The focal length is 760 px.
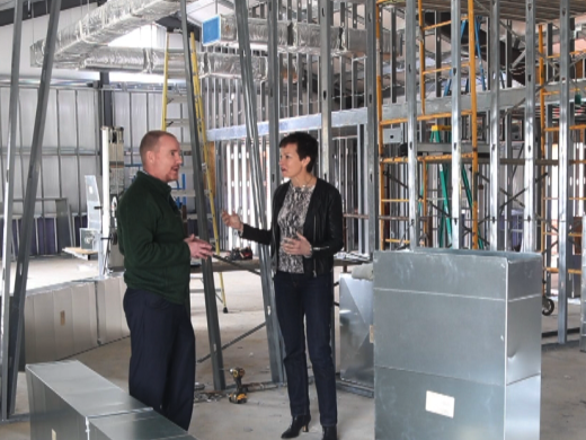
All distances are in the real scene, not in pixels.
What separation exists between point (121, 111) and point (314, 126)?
7115 mm

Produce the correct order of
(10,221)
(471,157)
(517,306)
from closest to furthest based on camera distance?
1. (517,306)
2. (10,221)
3. (471,157)

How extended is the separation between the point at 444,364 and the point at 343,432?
6.35ft

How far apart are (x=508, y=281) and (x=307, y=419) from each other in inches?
86.4

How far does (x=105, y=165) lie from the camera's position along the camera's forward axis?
30.4 feet

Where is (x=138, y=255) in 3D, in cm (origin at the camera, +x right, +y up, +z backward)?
(-71, -16, -346)

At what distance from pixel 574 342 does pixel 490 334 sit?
503cm

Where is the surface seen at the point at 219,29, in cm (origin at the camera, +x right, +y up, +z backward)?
(-94, 242, -971)

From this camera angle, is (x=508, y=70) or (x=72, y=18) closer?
(x=508, y=70)

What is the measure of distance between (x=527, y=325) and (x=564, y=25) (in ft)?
16.3

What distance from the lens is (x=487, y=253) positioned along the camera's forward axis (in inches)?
117

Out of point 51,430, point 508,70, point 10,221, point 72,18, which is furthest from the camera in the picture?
point 72,18

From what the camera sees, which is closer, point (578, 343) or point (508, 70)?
point (578, 343)

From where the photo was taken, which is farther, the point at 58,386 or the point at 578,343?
the point at 578,343

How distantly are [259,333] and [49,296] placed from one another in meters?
2.29

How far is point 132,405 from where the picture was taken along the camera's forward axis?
303 centimetres

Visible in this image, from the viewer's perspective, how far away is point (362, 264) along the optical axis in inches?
235

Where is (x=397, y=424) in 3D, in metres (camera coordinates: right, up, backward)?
(0.40, -0.78, -2.92)

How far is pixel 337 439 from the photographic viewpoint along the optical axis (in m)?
4.31

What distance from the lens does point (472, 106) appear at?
616cm

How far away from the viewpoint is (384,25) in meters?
13.7

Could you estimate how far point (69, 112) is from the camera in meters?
17.2

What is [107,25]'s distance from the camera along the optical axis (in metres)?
10.9
